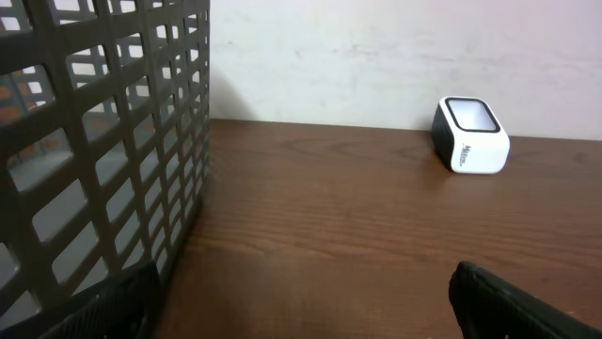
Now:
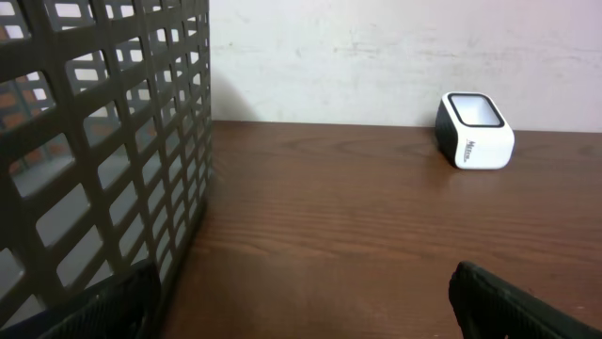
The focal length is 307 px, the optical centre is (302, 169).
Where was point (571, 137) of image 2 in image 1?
[565, 144]
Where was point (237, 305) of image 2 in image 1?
[231, 304]
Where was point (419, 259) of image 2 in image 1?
[413, 261]
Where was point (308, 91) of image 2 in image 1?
[306, 92]
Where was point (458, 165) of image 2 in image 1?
[454, 169]
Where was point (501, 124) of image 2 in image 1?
[497, 129]
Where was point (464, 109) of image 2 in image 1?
[460, 114]
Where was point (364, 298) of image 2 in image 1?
[358, 300]
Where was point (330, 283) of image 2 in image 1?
[325, 284]
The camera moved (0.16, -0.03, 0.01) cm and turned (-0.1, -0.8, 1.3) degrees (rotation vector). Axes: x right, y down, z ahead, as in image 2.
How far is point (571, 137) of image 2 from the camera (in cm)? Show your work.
Same point in image 1: (565, 144)
Lens distortion: small
Corrected for the turn = (565, 144) rotated by (0.1, 0.8, -1.3) degrees = (572, 137)
Shift in x = 572 - 571 = 1 px, too small to triangulate
Depth ~ 60.0 cm
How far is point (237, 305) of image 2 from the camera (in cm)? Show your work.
Same point in image 1: (231, 304)
Lens distortion: small
Corrected for the turn = (231, 304) rotated by (0.1, 0.8, -1.3) degrees = (239, 304)
Shift in x = 239 - 237 = 2 px, too small to triangulate
Depth ~ 27.6 cm
